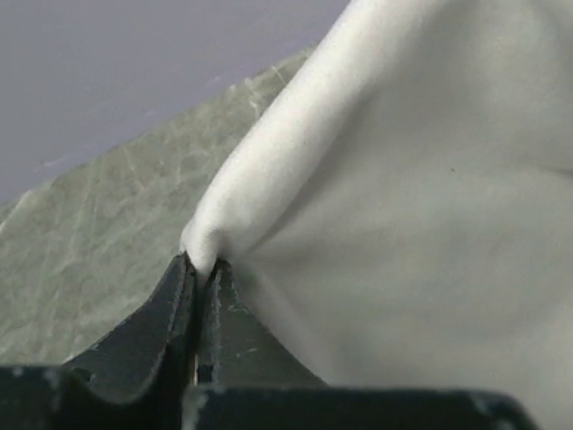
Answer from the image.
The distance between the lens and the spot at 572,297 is 19 centimeters.
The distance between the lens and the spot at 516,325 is 19 centimeters.
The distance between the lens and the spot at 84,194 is 33 centimeters.
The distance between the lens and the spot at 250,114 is 31 centimeters.
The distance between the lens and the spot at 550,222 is 18 centimeters.
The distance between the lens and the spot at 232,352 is 9 centimeters.
